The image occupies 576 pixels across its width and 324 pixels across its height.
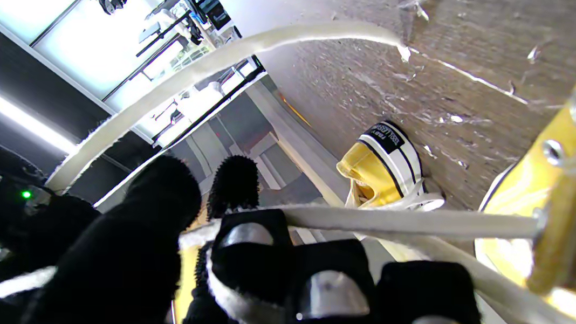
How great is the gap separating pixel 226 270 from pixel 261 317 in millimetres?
14

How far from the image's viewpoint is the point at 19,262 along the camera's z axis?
129 mm

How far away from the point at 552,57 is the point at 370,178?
0.18 metres

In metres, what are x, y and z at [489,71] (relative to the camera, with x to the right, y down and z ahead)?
(0.105, -0.046, 0.157)

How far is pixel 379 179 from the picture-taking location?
0.926 ft

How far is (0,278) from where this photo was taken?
0.13 m

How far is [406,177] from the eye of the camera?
10.99 inches

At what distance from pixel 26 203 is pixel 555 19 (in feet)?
0.75

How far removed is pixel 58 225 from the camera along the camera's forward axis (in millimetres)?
133

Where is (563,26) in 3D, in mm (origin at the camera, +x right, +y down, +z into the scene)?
(100, -49, 110)

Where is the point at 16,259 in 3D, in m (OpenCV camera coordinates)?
(-0.124, 0.044, 0.129)

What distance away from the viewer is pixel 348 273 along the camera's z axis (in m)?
0.06

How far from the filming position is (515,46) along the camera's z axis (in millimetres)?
134

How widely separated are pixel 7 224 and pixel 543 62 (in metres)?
0.24

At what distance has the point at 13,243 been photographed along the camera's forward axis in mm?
128

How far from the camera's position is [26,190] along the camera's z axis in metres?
0.13
